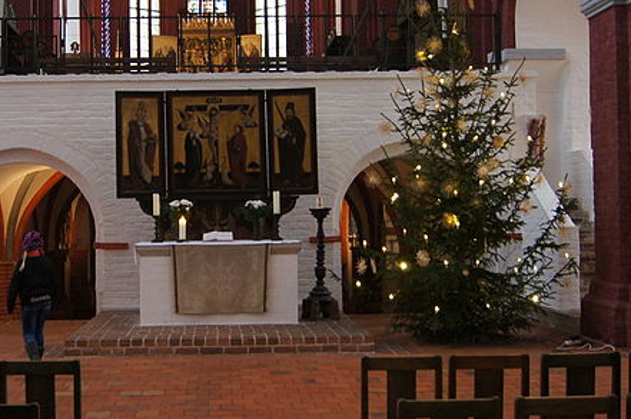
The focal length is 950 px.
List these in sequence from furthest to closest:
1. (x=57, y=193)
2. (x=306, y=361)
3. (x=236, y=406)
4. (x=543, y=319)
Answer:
(x=57, y=193)
(x=543, y=319)
(x=306, y=361)
(x=236, y=406)

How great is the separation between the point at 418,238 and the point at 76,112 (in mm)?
5385

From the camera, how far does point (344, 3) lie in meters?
24.8

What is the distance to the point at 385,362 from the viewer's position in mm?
4597

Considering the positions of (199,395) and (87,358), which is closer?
(199,395)

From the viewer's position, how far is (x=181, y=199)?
12.5m

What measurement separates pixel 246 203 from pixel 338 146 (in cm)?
216

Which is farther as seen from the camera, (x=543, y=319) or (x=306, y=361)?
(x=543, y=319)

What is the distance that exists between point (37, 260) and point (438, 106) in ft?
15.9

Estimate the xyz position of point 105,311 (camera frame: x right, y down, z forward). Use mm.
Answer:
(-2910, 1409, 13005)

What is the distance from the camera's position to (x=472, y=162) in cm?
1071

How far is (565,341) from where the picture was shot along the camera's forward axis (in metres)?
10.9

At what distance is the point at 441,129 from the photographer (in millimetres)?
10772

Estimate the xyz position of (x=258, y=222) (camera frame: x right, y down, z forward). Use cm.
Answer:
(-73, 16, 1205)

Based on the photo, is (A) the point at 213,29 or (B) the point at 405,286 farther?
(A) the point at 213,29

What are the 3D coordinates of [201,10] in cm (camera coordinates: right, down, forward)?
(-417, -726, 3405)

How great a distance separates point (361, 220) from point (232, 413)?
14420mm

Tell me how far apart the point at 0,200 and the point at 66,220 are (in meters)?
4.29

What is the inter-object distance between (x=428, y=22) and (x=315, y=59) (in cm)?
465

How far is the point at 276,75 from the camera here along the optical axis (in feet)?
44.2

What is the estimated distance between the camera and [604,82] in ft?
35.3

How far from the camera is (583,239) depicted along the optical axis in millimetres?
13268

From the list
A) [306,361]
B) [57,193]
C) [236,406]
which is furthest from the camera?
[57,193]
